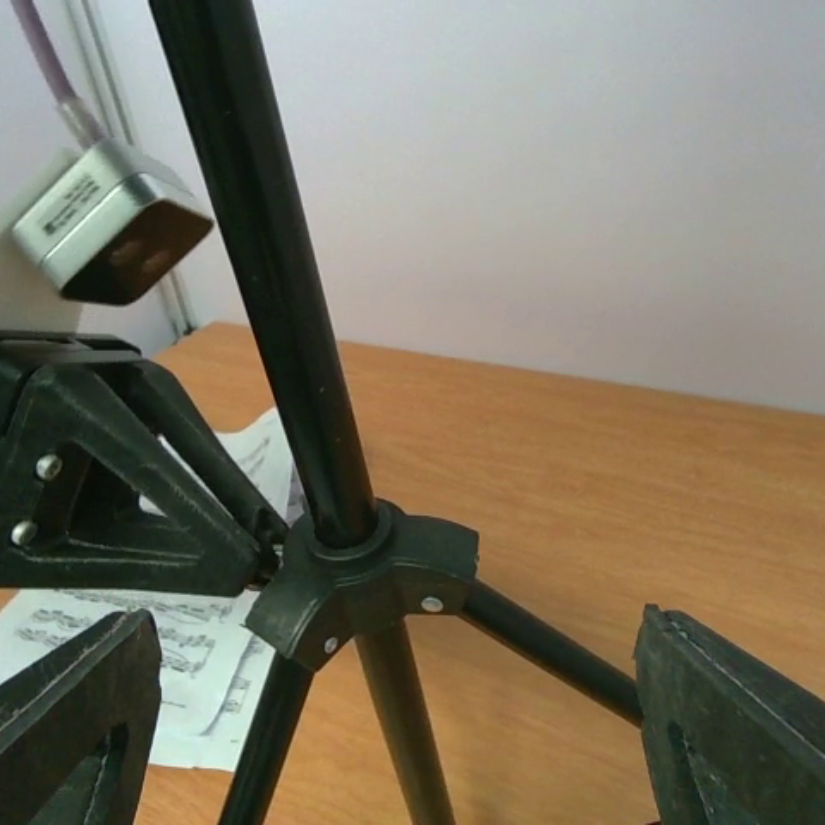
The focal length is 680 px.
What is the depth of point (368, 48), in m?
0.646
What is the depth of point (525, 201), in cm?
64.5
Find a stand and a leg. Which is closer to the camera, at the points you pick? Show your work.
Stand: at (365, 566), depth ~ 18.1 cm
Leg: at (384, 652), depth ~ 20.2 cm
Depths: 18.1 < 20.2
Closer: stand
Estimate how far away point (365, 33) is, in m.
0.640
